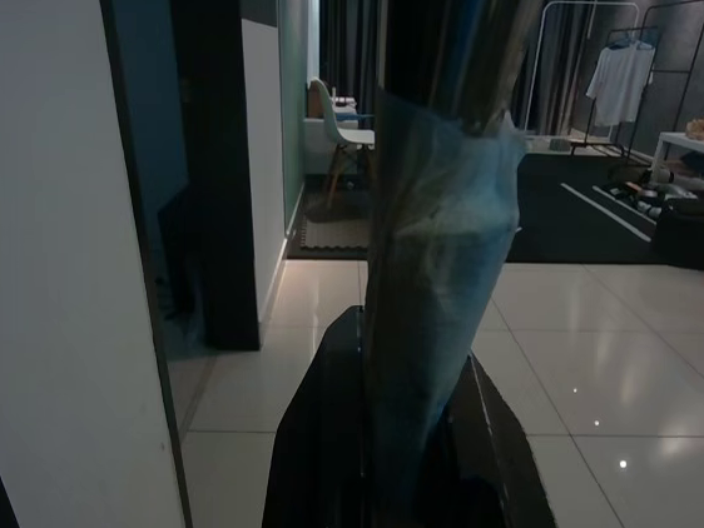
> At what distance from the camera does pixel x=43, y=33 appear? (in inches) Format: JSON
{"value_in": 17.9}
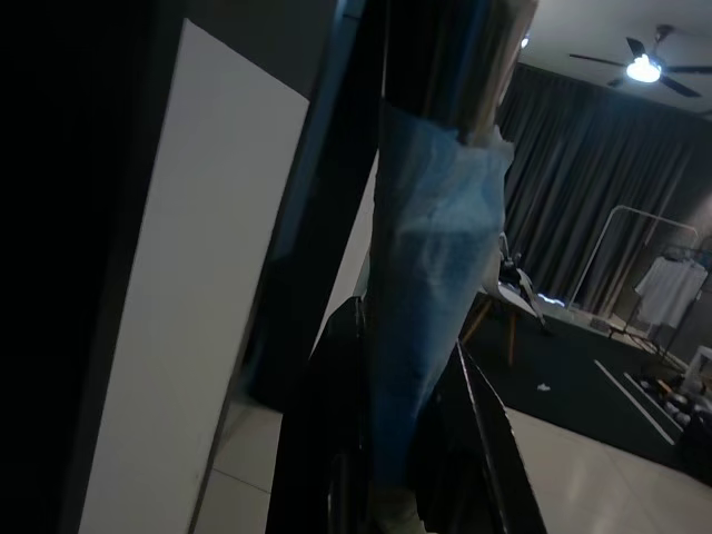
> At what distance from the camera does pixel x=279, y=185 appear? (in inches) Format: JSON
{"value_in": 24.0}
